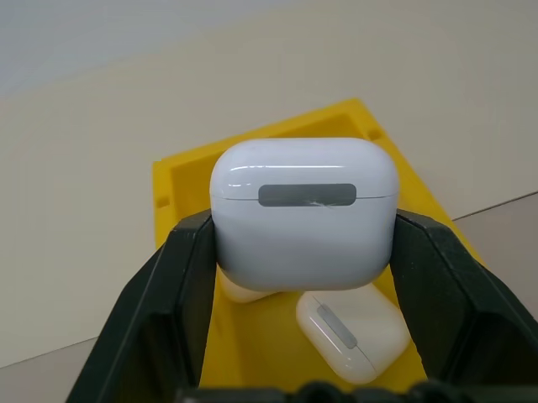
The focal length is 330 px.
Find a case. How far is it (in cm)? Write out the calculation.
Pixel: (303, 210)
Opposite edges: (213, 220), (396, 208)
Apparent size = √((396 − 213)² + (220 − 208)²) = 183 px
Actual size ≈ 4.7 cm
Distance from the camera = focal length × actual size ÷ apparent size = 330 × 4.7 ÷ 183 = 8.5 cm
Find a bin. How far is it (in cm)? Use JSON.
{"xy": [181, 177], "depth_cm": 18.4}
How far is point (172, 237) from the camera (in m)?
0.08
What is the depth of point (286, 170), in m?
0.08
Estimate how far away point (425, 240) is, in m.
0.07
